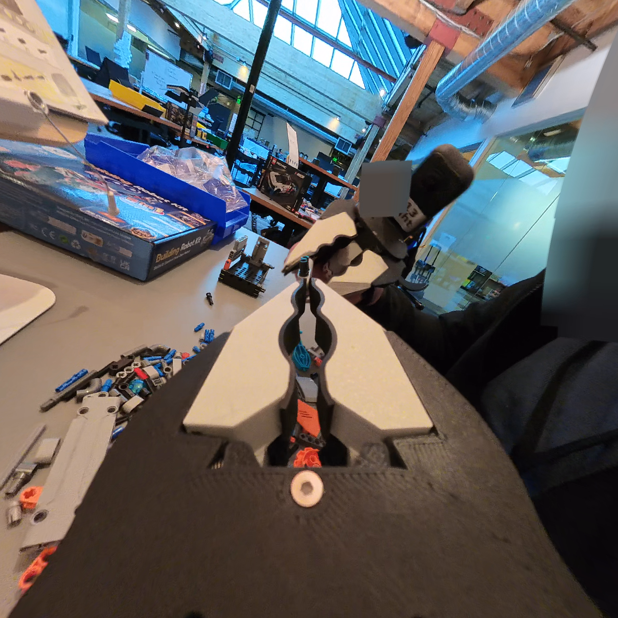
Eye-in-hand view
Along the depth axis, point (469, 264) lies beyond point (82, 216) by 351.1 centimeters.
Point (63, 373) lies at roughly 21.2 centimeters from the camera.
From where the picture was taken, point (49, 444) is about 16.5 centimeters away.
